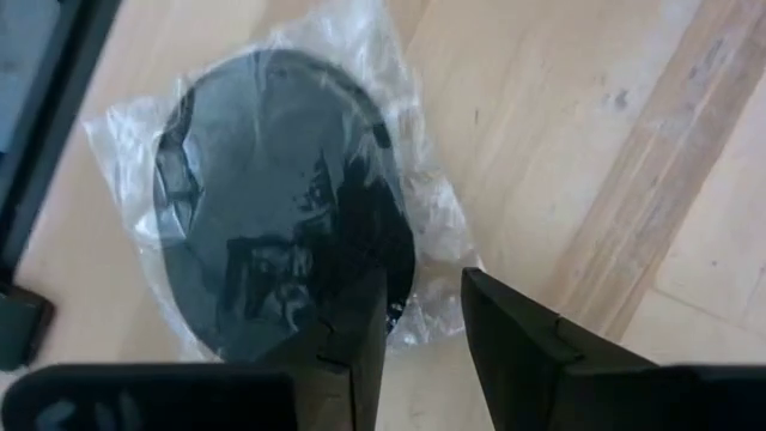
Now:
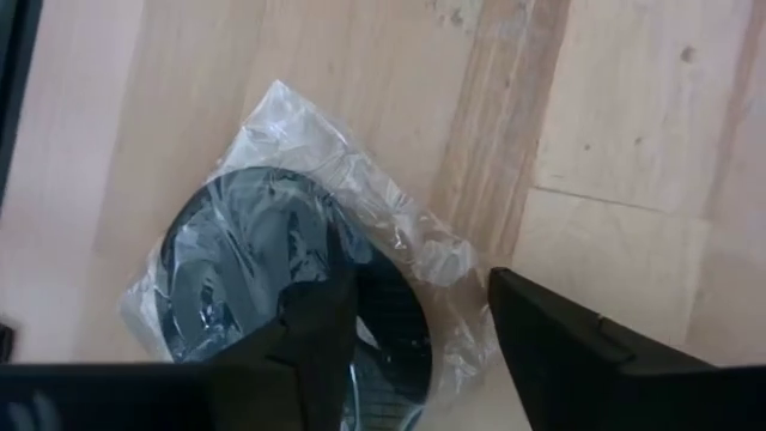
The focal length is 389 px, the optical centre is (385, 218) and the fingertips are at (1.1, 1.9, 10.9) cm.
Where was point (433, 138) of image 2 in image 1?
[568, 218]
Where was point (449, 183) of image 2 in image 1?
[572, 264]
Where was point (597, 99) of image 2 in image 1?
[736, 221]
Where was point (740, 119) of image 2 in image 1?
out of view
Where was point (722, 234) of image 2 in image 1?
out of view
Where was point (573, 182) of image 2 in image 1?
[692, 293]
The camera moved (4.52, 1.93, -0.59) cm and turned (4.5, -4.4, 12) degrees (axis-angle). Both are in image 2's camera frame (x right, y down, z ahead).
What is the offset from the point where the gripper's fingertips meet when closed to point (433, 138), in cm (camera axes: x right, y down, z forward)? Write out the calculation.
In image 1: (568, 218)
Lens distortion: small
Without the rotation = (568, 218) rotated by (-4.5, 4.4, -12) degrees = (605, 206)
Disparity in x = 605 - 433 = 172 px
Pixels from centre = 605 - 385 = 220 px
Depth = (focal length · move right - pixels from centre · move ahead) / disparity = (389 · 4.52 - 220 · (-0.59)) / 172 = (1758.28 - (-129.8)) / 172 = 1888.08 / 172 = 11.0 cm
Right of the camera = (x - centre x) · depth / focal length = (433 - 385) · 11.0 / 389 = 1.4 cm
Down from the camera = (y - centre y) · depth / focal length = (138 - 218) · 11.0 / 389 = -2.3 cm
Offset = (right, down, depth) - fingertips = (1.4, -2.3, 11.0) - (1.1, 1.9, 10.9) = (0.3, -4.2, 0.1) cm
Would the fingertips close on that exact spot? no
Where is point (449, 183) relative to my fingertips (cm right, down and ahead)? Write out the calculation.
In image 1: (572, 264)
Lens distortion: small
Without the rotation = (572, 264) rotated by (-4.5, 4.4, -12) degrees = (621, 252)
Disparity in x = 621 - 449 = 172 px
Pixels from centre = 621 - 385 = 236 px
Depth = (focal length · move right - pixels from centre · move ahead) / disparity = (389 · 4.52 - 236 · (-0.59)) / 172 = (1758.28 - (-139.24)) / 172 = 1897.52 / 172 = 11.0 cm
Right of the camera = (x - centre x) · depth / focal length = (449 - 385) · 11.0 / 389 = 1.8 cm
Down from the camera = (y - centre y) · depth / focal length = (183 - 218) · 11.0 / 389 = -1.0 cm
Offset = (right, down, depth) - fingertips = (1.8, -1.0, 11.0) - (1.1, 1.9, 10.9) = (0.7, -2.9, 0.1) cm
Would the fingertips close on that exact spot? no
